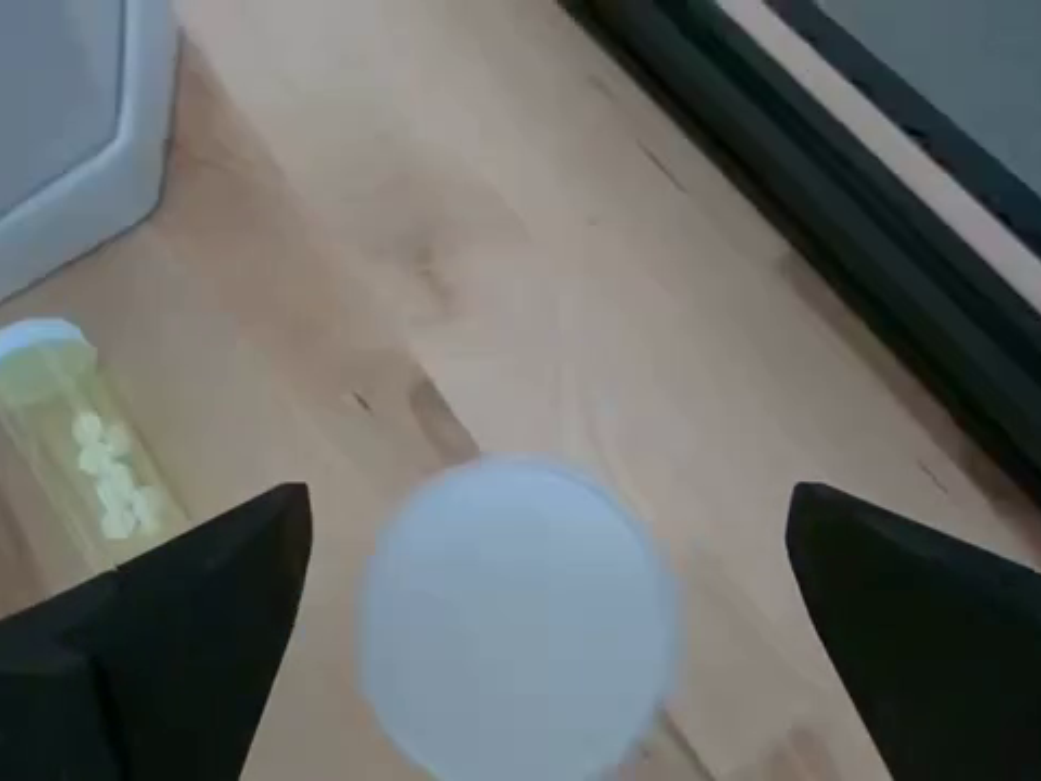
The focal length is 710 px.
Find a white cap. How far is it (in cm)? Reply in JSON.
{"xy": [519, 612], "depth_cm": 9.4}
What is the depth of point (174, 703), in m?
0.069
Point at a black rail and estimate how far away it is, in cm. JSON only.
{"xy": [872, 272], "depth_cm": 16.1}
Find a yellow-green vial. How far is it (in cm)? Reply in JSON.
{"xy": [79, 443], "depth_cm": 17.8}
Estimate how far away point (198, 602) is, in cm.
7.3
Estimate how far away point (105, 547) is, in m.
0.171
